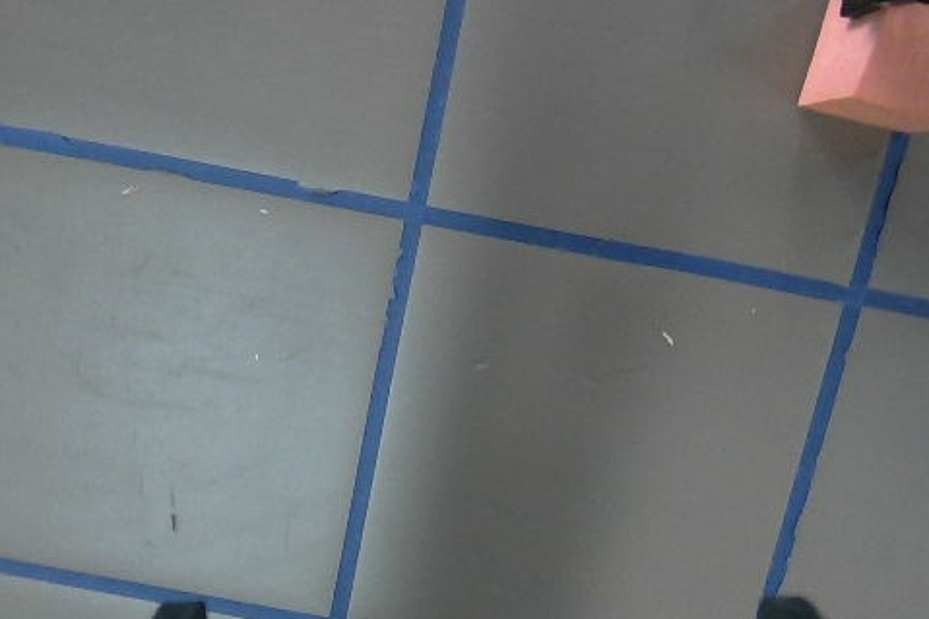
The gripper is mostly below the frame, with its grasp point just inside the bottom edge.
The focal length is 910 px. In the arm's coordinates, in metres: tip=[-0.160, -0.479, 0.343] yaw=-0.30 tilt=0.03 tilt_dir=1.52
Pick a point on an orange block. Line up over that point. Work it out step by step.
Orange block: at (910, 66)
Spot straight below the gripper: (456, 355)
Offset right in the image: about 0.205 m
Offset up in the image: about 0.137 m
Image right, in the arm's axes = (cos(yaw), sin(yaw)) = (cos(-0.30), sin(-0.30)) = (0.955, -0.296)
Image up, in the arm's axes = (-sin(yaw), cos(yaw)) = (0.296, 0.955)
Move = offset right * image right + offset up * image up = 0.205 * (0.955, -0.296) + 0.137 * (0.296, 0.955) = (0.236, 0.070) m
Goal = tip + move = (-0.160, -0.479) + (0.236, 0.070) = (0.076, -0.409) m
Distance to move = sqrt(0.236^2 + 0.070^2) = 0.246 m
Already lined up (within 0.02 m)? 0.246 >= 0.02, so no
